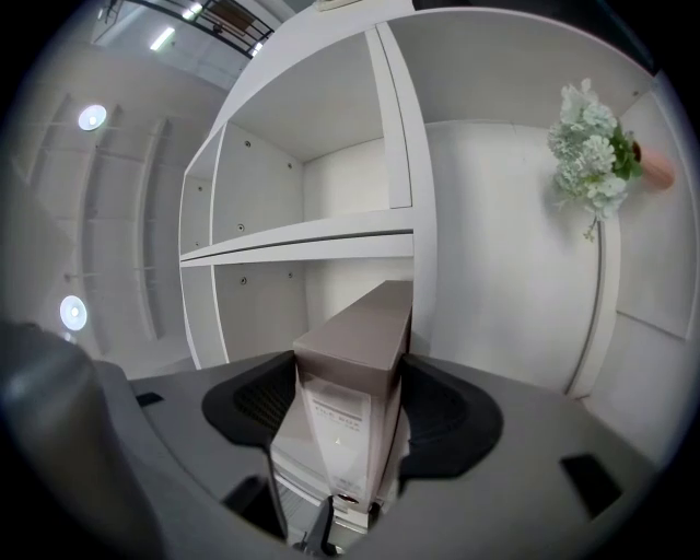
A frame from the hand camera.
Operator: Which one is more in the foreground, the spot at pixel (231, 186) or the shelf board at (318, 236)? It may not be in the frame, in which case answer "skip".
Robot: The shelf board at (318, 236)
